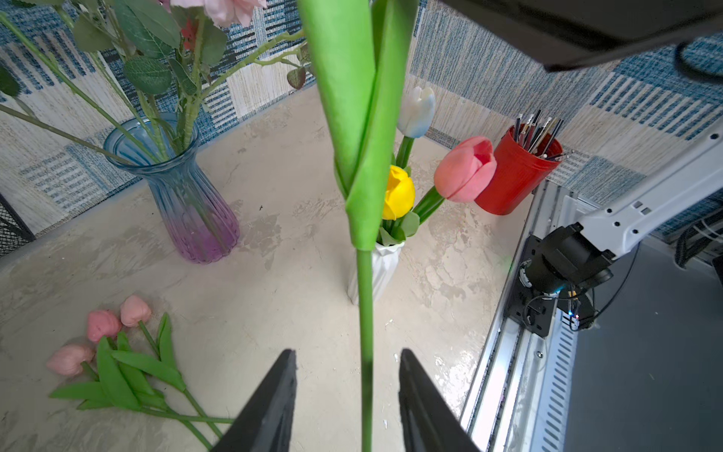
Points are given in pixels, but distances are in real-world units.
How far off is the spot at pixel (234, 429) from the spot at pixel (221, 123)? About 744 mm.
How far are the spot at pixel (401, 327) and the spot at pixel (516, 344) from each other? About 201 mm.
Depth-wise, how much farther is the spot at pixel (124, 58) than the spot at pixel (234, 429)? About 197 mm.
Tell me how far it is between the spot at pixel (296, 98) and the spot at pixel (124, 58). About 570 mm.
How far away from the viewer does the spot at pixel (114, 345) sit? About 357 mm.
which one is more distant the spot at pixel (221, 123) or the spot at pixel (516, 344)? The spot at pixel (221, 123).
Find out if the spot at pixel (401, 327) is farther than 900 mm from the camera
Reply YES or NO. NO.
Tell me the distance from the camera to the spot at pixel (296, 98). About 783 mm.
